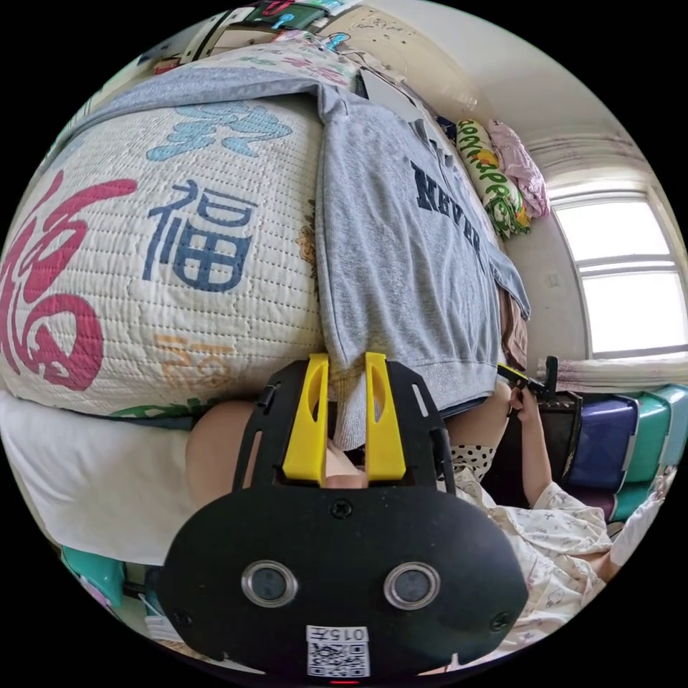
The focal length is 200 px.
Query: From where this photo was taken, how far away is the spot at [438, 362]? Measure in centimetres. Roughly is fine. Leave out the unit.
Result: 28
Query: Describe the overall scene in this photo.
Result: A fisheye view shows a bedroom where a black gripper with yellow fingers reaches toward a sweatshirt laid out on a bed. The bed has a quilted cover printed with large, colorful characters. A bright window and stacked plastic bins are on the right, and part of a person is visible near the gripper.
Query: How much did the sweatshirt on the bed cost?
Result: The photo can't show that.
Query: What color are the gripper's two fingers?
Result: The gripper's fingers are yellow.
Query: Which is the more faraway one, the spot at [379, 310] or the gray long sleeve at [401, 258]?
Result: gray long sleeve at [401, 258]
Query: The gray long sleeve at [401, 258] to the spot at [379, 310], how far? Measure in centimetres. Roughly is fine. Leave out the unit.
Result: 11
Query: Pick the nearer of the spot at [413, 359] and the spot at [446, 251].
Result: spot at [413, 359]
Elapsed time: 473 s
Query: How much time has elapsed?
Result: 473 seconds
